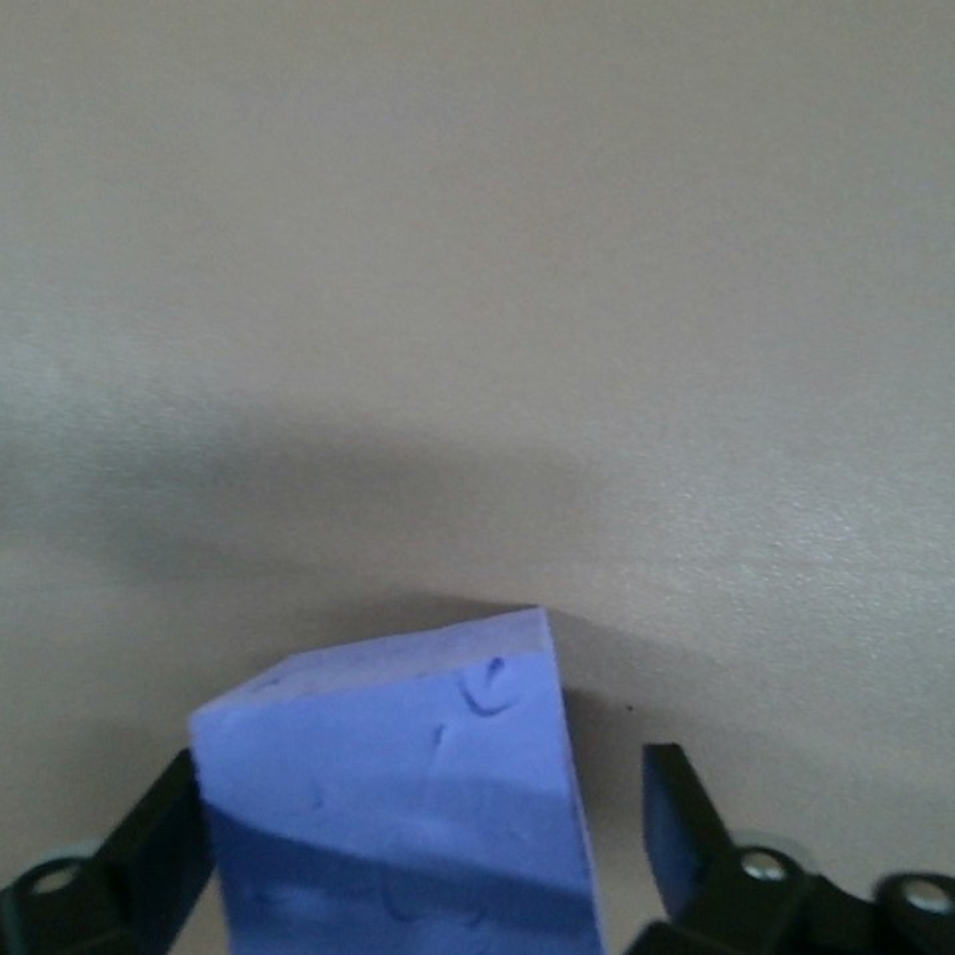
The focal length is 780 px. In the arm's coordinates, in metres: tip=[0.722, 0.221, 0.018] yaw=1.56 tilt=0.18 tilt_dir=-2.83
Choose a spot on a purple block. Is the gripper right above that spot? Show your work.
Purple block: pixel (389, 787)
Spot straight below the gripper: (434, 761)
Gap right in the picture ≈ -0.002 m
Gap up in the picture ≈ 0.007 m (as if seen from straight overhead; perspective puts the point's pixel below the landing spot)
Picture right, in the arm's axes = (cos(yaw), sin(yaw)) = (cos(1.56), sin(1.56)) = (0.011, 1.000)
Picture up, in the arm's axes = (-sin(yaw), cos(yaw)) = (-1.000, 0.011)
Move = gap right * picture right + gap up * picture up = -0.002 * (0.011, 1.000) + 0.007 * (-1.000, 0.011) = (-0.007, -0.002) m
Goal = tip + move = (0.722, 0.221) + (-0.007, -0.002) = (0.715, 0.219) m
Distance to move = sqrt((-0.007)^2 + (-0.002)^2) = 0.007 m
Lined up (within 0.02 m)? 0.007 < 0.02, so yes
